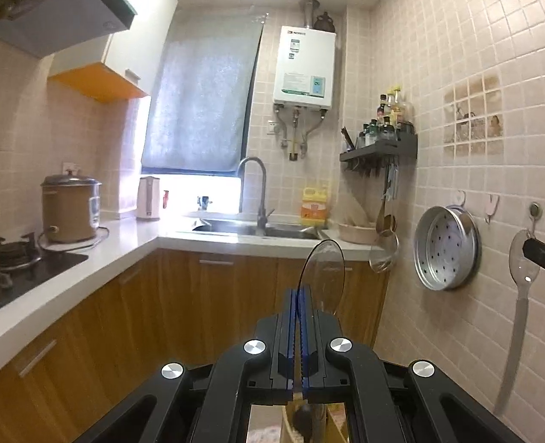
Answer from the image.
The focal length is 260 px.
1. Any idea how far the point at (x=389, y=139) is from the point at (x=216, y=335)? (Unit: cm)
112 cm
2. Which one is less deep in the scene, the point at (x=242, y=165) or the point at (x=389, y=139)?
the point at (x=389, y=139)
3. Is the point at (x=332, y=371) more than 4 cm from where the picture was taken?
yes
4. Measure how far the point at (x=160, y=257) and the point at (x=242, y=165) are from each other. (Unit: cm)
76 cm
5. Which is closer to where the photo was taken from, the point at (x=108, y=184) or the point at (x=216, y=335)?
the point at (x=216, y=335)
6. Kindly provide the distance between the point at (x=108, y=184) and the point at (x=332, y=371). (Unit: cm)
159 cm
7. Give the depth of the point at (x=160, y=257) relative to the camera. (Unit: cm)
105 cm
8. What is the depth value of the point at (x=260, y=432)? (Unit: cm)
29 cm
